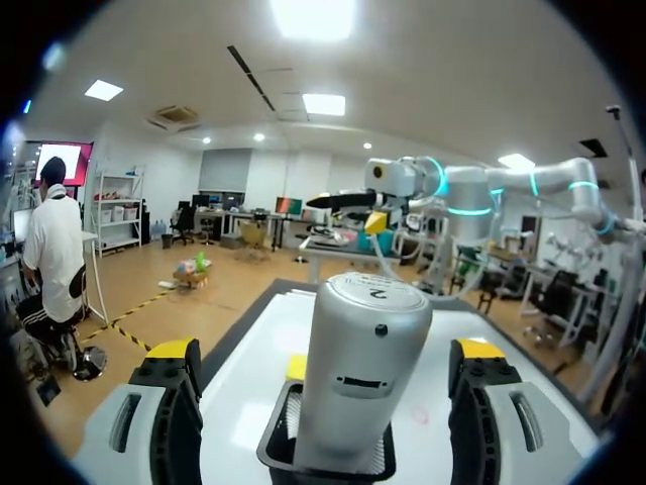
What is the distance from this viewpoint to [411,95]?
6.678 ft

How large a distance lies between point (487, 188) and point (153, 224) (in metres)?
5.526

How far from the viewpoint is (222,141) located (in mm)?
4265

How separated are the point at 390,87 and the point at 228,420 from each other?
9.714 feet

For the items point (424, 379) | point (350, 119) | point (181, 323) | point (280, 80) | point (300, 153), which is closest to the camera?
point (424, 379)

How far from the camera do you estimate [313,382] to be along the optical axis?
0.078 metres

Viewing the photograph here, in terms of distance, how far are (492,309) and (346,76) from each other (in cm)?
372.0

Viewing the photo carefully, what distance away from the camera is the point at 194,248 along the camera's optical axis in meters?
3.849

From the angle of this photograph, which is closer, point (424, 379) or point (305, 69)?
point (424, 379)

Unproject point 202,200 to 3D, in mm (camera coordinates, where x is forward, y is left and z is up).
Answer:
(4805, 3287, 1292)

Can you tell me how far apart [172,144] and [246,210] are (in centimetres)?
270.2

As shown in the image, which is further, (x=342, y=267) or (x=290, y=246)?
(x=290, y=246)

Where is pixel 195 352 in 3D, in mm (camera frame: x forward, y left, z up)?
(80, 64, -49)

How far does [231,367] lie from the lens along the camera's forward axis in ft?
0.820

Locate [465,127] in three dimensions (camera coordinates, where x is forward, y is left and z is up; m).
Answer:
(2.372, -2.104, 1.867)

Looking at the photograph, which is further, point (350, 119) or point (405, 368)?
point (350, 119)

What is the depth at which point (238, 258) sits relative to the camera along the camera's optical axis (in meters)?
3.690

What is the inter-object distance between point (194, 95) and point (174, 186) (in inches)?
115.90

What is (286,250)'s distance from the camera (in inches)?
187.73

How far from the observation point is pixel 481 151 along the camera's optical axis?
2.917 metres

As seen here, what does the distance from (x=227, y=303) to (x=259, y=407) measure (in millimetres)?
2045

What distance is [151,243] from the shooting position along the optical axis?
11.778 ft

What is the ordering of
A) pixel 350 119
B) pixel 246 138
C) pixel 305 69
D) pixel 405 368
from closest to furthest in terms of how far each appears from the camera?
pixel 405 368 < pixel 305 69 < pixel 350 119 < pixel 246 138
